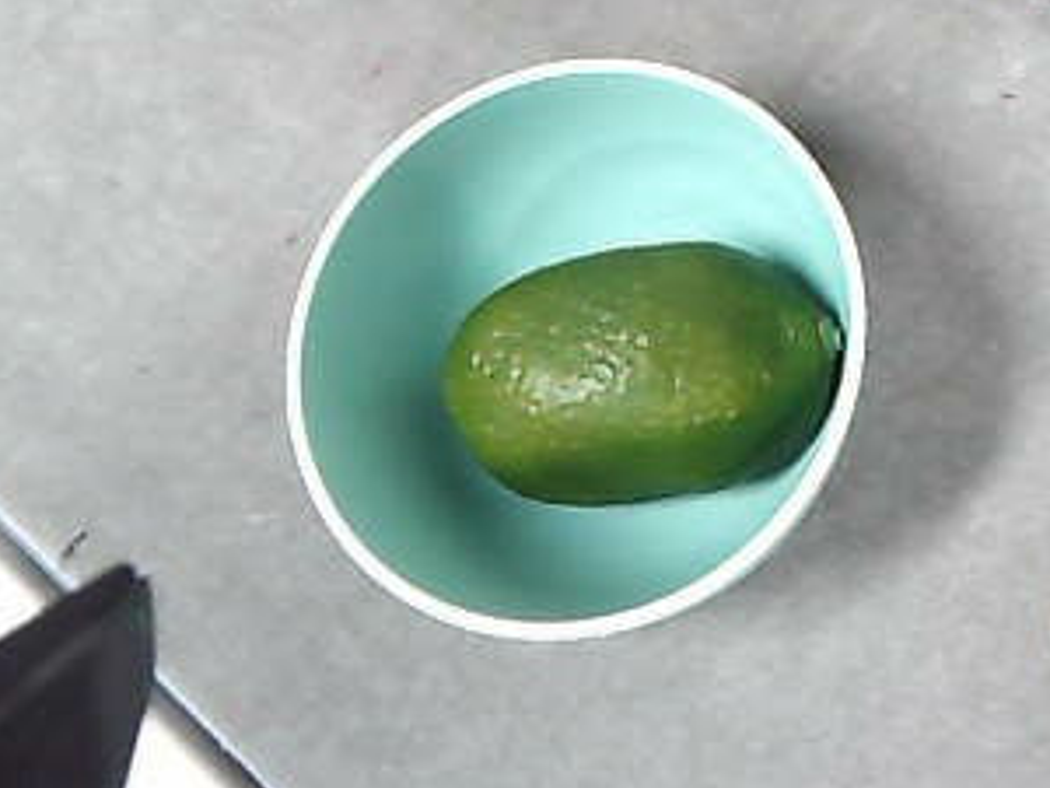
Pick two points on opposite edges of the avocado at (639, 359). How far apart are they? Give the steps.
Physical size ≈ 5.2 cm
Opposite edges: (623, 249), (660, 498)
Apparent size = sqrt((660 - 623)^2 + (498 - 249)^2) = 252 px
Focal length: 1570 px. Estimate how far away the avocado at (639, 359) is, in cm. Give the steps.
Depth = focal length * physical size / apparent size = 1570 * 5.2 / 252 = 32.4 cm
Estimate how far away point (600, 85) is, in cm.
33.5
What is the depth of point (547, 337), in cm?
31.9
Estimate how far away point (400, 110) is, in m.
0.408
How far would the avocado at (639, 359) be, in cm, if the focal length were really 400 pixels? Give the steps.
Depth = focal length * physical size / apparent size = 400 * 5.2 / 252 = 8.3 cm
